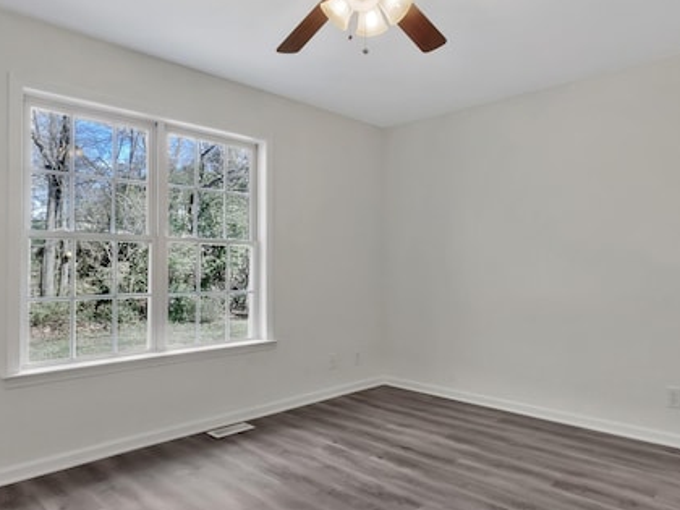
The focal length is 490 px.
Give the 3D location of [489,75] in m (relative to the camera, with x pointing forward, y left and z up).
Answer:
(3.61, -1.12, 1.34)

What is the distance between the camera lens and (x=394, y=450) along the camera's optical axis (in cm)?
315

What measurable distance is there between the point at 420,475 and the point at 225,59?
2950 millimetres

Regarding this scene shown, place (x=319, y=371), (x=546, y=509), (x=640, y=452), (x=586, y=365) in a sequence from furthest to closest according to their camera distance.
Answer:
(x=319, y=371), (x=586, y=365), (x=640, y=452), (x=546, y=509)

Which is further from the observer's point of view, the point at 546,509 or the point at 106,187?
the point at 106,187

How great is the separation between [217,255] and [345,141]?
1.70 m

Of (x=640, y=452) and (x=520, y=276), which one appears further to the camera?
(x=520, y=276)

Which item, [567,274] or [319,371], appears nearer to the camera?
[567,274]

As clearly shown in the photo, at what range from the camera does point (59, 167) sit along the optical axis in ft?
10.3

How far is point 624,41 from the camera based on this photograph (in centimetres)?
301

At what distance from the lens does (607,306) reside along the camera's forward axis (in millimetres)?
3482

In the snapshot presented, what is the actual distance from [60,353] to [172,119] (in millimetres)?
1700

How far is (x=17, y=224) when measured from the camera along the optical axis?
2.88 meters

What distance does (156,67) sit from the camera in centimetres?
346

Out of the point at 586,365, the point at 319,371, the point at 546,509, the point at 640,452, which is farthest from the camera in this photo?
the point at 319,371

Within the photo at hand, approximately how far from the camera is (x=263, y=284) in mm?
4112

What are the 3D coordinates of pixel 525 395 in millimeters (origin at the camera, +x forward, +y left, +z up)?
(3910, -1509, -1143)

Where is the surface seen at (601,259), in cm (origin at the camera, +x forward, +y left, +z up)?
(353, -193, -4)

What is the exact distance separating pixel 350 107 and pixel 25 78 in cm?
245

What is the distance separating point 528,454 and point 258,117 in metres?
3.17

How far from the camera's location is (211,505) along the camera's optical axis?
8.09 feet

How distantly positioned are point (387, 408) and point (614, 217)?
7.56 ft

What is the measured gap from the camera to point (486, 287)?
4.22 m
